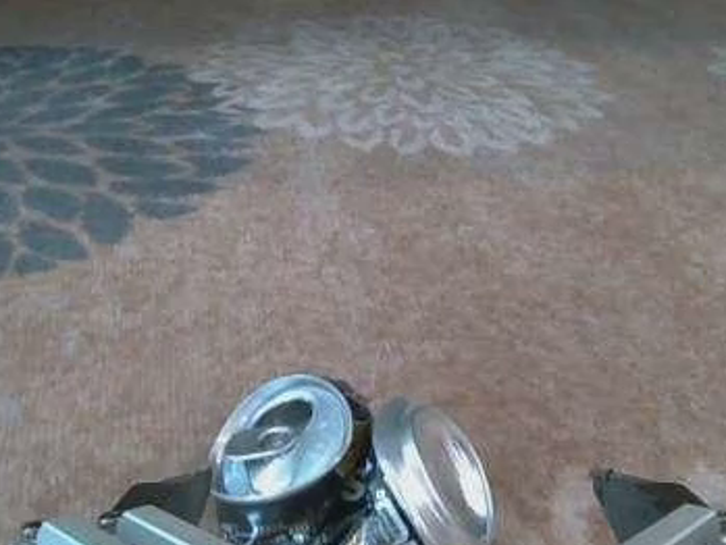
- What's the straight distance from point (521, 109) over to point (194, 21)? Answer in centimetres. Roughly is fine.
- around 34 cm
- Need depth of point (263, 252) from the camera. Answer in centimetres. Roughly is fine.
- around 44 cm
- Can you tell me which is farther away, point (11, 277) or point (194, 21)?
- point (194, 21)
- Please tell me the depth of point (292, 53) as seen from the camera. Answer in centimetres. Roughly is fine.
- around 73 cm
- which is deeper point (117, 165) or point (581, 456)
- point (117, 165)
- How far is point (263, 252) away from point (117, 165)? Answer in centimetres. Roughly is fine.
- around 14 cm
